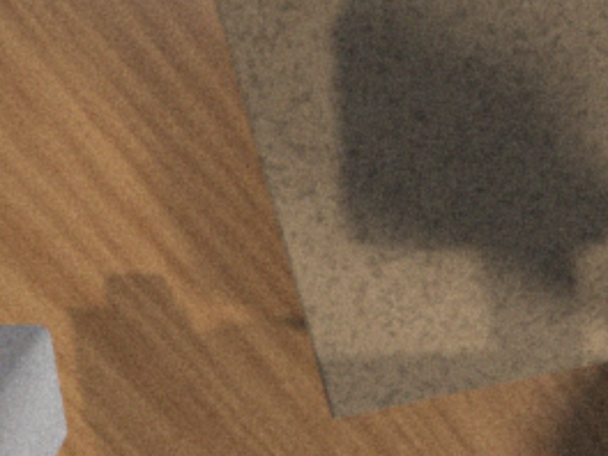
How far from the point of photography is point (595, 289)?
129 millimetres

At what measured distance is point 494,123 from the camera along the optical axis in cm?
12.0

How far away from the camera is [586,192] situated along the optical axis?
123mm

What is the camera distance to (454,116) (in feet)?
0.395

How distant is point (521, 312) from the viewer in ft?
0.428

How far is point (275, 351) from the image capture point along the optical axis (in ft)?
0.552

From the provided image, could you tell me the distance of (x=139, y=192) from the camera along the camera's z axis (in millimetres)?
158
